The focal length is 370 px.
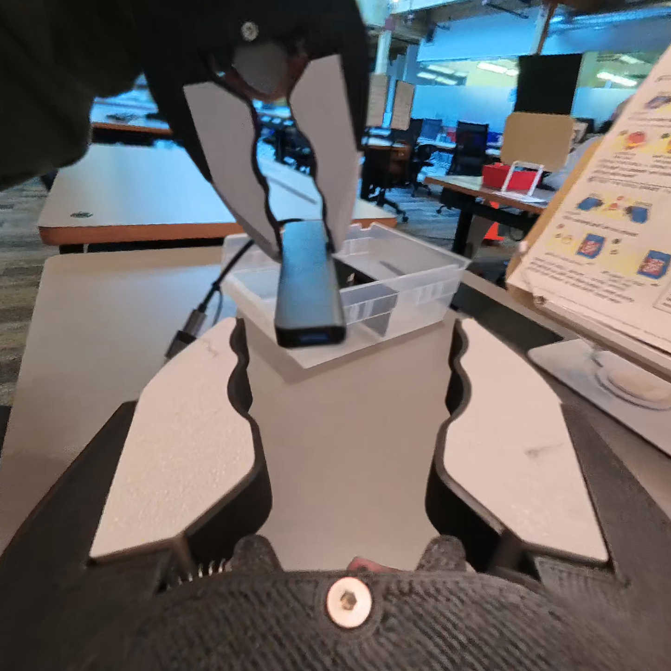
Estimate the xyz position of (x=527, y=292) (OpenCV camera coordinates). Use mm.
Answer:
(233, -52, 442)

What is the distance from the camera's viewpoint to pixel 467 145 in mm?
4242

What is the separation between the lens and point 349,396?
1.346ft

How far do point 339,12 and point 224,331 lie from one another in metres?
0.142

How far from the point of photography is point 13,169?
25.0 cm

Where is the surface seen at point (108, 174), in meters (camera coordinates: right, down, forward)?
(-0.635, -0.454, 1.092)

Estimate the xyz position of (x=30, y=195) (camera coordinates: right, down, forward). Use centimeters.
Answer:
(-277.9, -127.7, 356.7)

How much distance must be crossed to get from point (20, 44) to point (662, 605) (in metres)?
0.317

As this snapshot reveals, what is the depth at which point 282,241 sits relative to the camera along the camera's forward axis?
0.220 m

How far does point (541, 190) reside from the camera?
2125 millimetres

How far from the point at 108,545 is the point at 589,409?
0.505 m

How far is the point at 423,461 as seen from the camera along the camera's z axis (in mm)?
340

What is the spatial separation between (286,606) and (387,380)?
1.310 feet

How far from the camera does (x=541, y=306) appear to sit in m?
0.424

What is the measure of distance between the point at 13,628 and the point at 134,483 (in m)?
0.023

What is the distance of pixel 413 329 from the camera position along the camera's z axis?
0.551 m

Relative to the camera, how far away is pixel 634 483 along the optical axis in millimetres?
68
